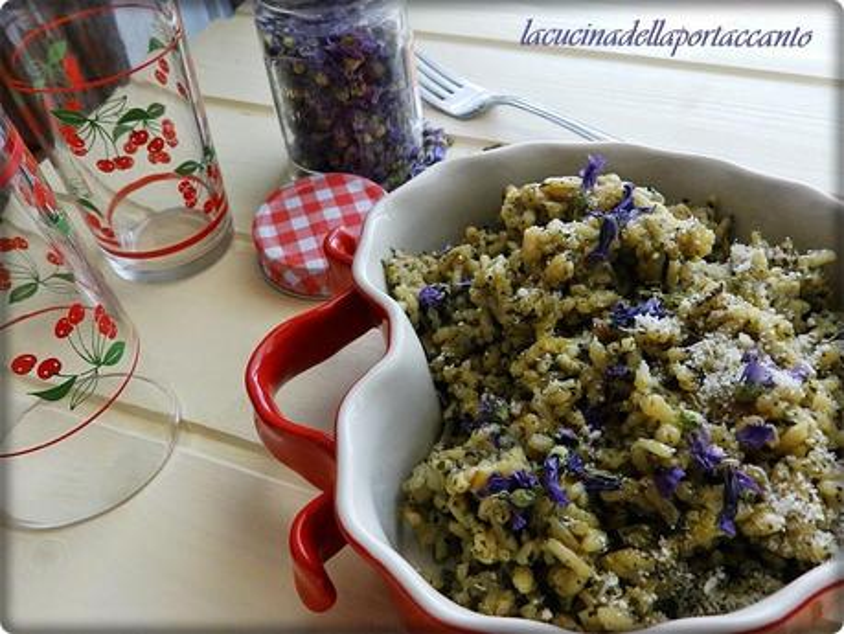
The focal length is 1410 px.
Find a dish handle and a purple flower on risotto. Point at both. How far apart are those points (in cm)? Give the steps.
Dish handle: pixel (298, 436), depth: about 55.3 cm
Purple flower on risotto: pixel (732, 497), depth: about 51.1 cm
Gap in the image plane: about 16.2 cm
Depth gap = 55.3 - 51.1 = 4.2 cm
Total distance = sqrt(gap in the image plane^2 + depth gap^2) = sqrt(16.2^2 + 4.2^2) = 16.7 cm
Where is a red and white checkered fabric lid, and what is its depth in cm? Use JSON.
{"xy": [307, 228], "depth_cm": 70.9}
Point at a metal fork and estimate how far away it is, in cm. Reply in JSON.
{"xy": [482, 100], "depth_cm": 78.1}
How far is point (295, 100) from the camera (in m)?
0.709
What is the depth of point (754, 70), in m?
0.783
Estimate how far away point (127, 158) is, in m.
0.723
